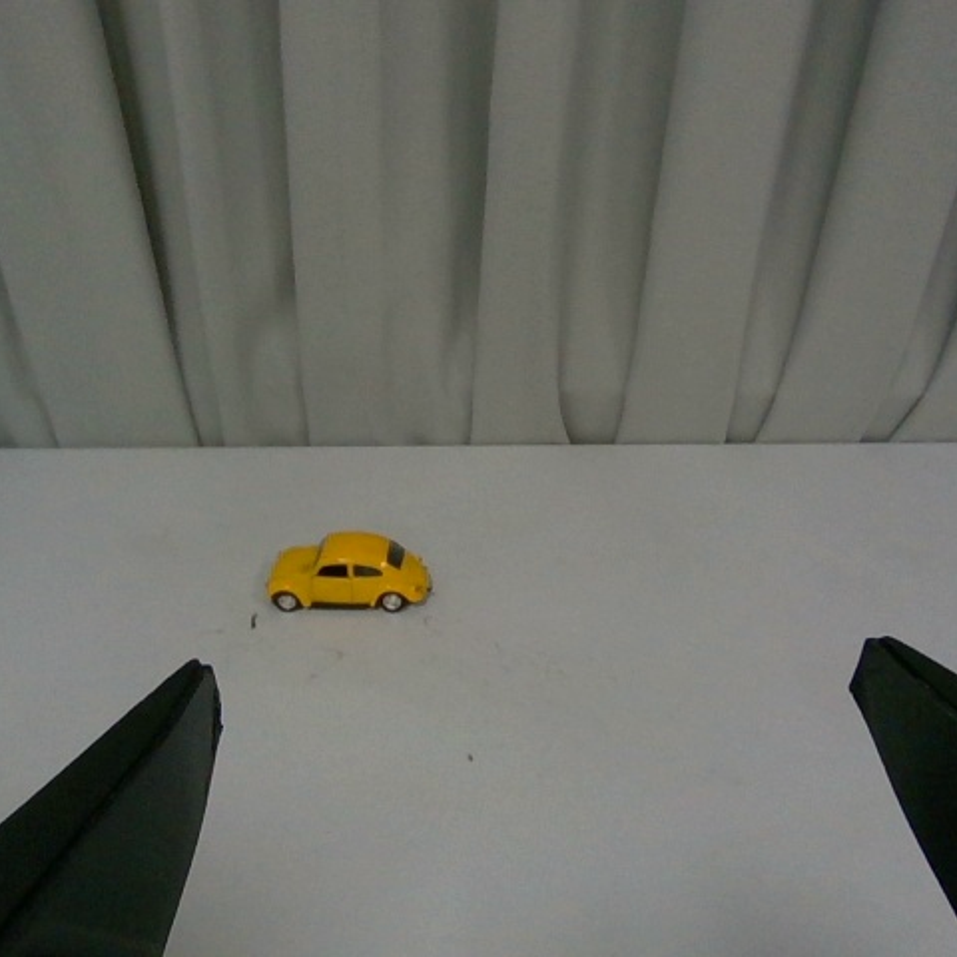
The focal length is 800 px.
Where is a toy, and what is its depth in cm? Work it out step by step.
Position in the image: (355, 569)
Edges: (272, 571), (427, 571)
Apparent size = 427 − 272 = 155 px
True size ≈ 9.9 cm
Depth = focal length × true size / apparent size = 800 × 9.9 / 155 = 51.1 cm
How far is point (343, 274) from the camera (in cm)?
58.6
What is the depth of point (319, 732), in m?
0.44
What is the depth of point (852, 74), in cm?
53.6
